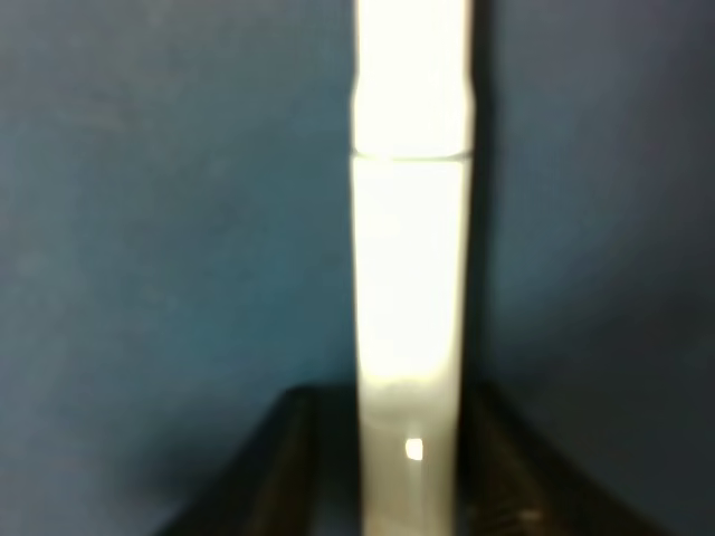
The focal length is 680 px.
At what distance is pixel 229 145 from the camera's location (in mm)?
100

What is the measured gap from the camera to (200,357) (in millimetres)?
114

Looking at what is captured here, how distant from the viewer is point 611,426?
119 millimetres

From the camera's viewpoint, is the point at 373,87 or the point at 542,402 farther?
the point at 542,402

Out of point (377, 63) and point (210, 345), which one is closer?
point (377, 63)

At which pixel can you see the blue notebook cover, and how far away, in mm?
(169,223), 105 mm

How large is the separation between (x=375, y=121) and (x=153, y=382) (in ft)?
0.201

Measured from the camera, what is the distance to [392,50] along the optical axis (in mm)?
82

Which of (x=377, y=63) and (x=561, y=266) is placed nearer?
(x=377, y=63)

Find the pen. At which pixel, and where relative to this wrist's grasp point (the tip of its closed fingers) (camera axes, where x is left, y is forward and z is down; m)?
(408, 257), offset (-0.003, -0.032, -0.032)

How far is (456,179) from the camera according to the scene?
9.0 centimetres

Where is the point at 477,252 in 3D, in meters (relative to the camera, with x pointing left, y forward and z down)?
(-0.018, 0.107, -0.003)

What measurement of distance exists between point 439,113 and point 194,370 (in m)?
0.061

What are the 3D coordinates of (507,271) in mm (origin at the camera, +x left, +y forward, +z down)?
(-23, 109, 0)

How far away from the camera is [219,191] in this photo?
0.103m

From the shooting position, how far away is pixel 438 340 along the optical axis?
0.313 feet

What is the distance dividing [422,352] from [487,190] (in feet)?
0.090

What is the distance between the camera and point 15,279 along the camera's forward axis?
0.109 m

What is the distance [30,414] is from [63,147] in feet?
0.158
